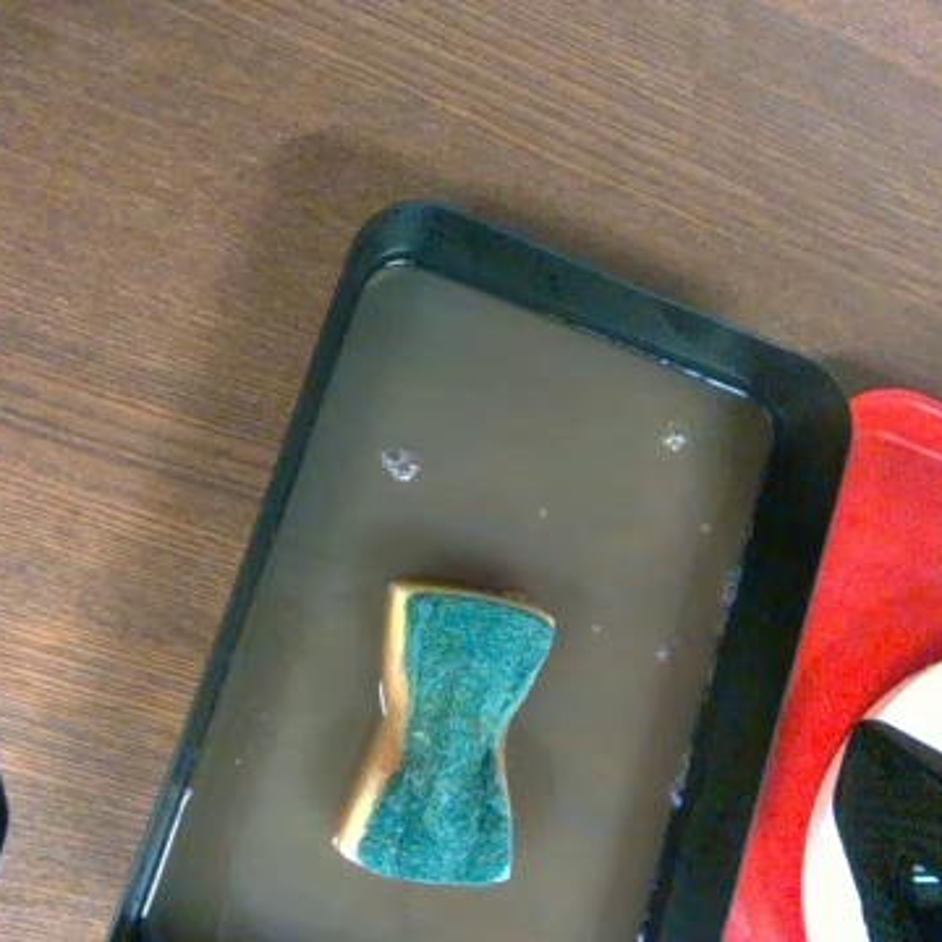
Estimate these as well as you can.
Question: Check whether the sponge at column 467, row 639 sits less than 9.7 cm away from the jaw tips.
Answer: No.

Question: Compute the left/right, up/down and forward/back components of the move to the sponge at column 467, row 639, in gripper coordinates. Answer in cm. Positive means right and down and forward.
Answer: 1.3, 10.5, 16.2

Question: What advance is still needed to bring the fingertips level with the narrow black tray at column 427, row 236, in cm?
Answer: 23.4

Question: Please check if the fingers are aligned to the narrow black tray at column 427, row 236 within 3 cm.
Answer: Yes.

